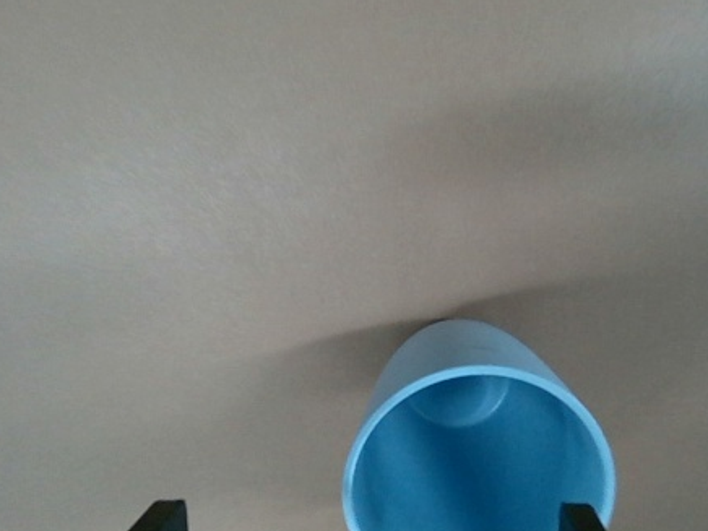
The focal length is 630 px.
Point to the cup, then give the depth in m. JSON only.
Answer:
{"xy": [476, 491], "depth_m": 0.224}

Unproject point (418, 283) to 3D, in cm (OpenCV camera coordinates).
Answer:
(2.7, 0.8, 26.4)

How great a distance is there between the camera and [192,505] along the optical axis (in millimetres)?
289

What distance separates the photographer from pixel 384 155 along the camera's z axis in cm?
25.7

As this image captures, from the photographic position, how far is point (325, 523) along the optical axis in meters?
0.285

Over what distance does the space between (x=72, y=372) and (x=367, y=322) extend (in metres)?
0.131

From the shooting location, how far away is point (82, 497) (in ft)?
0.960

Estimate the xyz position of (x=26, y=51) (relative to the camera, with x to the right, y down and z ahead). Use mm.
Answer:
(-127, -83, 263)

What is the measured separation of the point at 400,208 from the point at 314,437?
0.108 m

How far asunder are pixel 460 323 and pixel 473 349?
2.53 inches

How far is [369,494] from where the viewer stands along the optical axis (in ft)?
0.616

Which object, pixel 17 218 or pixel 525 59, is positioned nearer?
pixel 525 59

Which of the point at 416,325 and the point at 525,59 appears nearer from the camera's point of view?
the point at 525,59

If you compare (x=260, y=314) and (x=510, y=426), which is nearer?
(x=510, y=426)

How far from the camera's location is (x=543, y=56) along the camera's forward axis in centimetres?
24.5

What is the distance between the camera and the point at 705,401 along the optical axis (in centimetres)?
26.1

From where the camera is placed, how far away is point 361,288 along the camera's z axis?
26.6cm

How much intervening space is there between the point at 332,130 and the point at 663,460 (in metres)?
0.205
